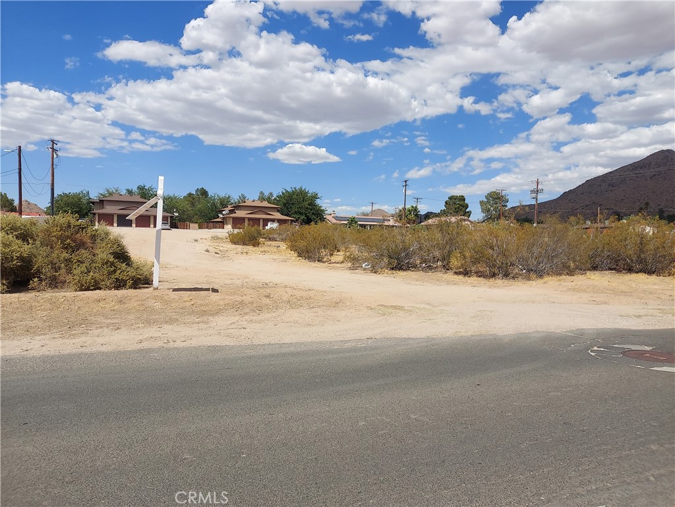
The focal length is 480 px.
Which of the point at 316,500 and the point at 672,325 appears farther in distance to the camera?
the point at 672,325

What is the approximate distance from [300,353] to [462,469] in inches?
155

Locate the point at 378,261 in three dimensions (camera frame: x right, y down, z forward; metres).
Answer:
(1.95, 0.36, 22.64)

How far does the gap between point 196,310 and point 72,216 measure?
18.5 ft

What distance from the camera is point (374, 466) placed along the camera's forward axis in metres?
3.89

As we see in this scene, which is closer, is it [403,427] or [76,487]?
[76,487]

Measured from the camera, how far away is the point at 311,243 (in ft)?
89.1

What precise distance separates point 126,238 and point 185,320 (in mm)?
28407

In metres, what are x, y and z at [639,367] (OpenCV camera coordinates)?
(4.48, 1.68, 7.08)

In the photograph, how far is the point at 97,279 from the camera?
11961 millimetres

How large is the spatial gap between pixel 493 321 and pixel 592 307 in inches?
169

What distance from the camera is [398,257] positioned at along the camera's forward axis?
22.2 meters

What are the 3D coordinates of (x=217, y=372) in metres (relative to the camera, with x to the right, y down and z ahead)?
(-1.59, 1.58, 6.34)

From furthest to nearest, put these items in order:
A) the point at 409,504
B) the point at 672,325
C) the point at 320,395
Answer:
1. the point at 672,325
2. the point at 320,395
3. the point at 409,504

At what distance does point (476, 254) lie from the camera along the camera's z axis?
66.1ft

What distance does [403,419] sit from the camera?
4.86 metres

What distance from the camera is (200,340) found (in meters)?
8.23

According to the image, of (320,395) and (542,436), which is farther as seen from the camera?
(320,395)

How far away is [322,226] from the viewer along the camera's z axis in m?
30.1

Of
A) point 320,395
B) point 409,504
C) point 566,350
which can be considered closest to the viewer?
point 409,504

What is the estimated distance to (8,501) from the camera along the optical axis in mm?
3332

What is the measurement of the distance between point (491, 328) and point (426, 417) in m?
5.51

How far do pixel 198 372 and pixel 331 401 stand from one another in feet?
6.67
